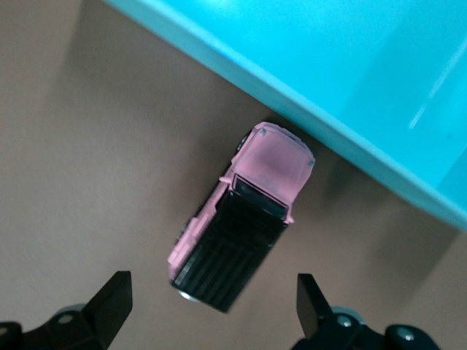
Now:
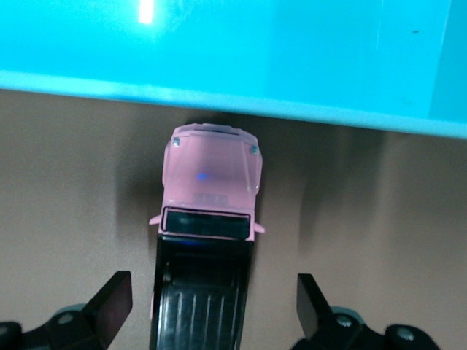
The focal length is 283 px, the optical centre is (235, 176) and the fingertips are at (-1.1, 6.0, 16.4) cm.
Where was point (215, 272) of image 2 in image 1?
[256, 234]
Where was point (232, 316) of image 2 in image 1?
[248, 269]
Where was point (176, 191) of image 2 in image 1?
[247, 166]
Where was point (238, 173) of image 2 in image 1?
[294, 174]
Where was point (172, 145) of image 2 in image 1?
[259, 133]
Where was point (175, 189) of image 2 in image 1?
[247, 165]
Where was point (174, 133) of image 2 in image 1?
[260, 124]
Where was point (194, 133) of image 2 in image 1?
[277, 132]
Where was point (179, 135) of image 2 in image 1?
[266, 129]
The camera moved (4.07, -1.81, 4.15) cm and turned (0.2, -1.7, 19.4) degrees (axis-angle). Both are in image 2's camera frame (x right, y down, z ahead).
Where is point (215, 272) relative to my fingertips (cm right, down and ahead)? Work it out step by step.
Same point in image 1: (256, 234)
Lens distortion: small
Without the rotation = (256, 234) rotated by (-0.2, 1.7, -19.4) degrees = (283, 223)
Disparity in x = 283 - 215 = 68 px
Pixels from centre = 283 - 235 = 48 px
Depth = (focal length * move right - pixels from centre * move ahead) / disparity = (283 * 4.07 - 48 * 4.15) / 68 = (1151.81 - 199.2) / 68 = 952.61 / 68 = 14.0 cm
Right of the camera = (x - centre x) * depth / focal length = (215 - 235) * 14.0 / 283 = -1.0 cm
Down from the camera = (y - centre y) * depth / focal length = (272 - 176) * 14.0 / 283 = 4.7 cm
Offset = (right, down, depth) - fingertips = (-1.0, 4.7, 14.0) - (-1.1, 6.0, 16.4) = (0.1, -1.3, -2.4) cm
Is that point where the fingertips would close? maybe
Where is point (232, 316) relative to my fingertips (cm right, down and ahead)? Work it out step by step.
Same point in image 1: (248, 269)
Lens distortion: small
Without the rotation = (248, 269) rotated by (-0.2, 1.7, -19.4) degrees = (287, 259)
Disparity in y = 259 - 316 = -57 px
Pixels from centre = 259 - 176 = 83 px
Depth = (focal length * move down - pixels from centre * move ahead) / disparity = (283 * (-1.81) - 83 * 4.15) / (-57) = (-512.23 - 344.45) / (-57) = -856.68 / (-57) = 15.0 cm
Right of the camera = (x - centre x) * depth / focal length = (232 - 235) * 15.0 / 283 = -0.2 cm
Down from the camera = (y - centre y) * depth / focal length = (316 - 176) * 15.0 / 283 = 7.4 cm
Offset = (right, down, depth) - fingertips = (-0.2, 7.4, 15.0) - (-1.1, 6.0, 16.4) = (0.9, 1.4, -1.4) cm
Is that point where the fingertips would close? maybe
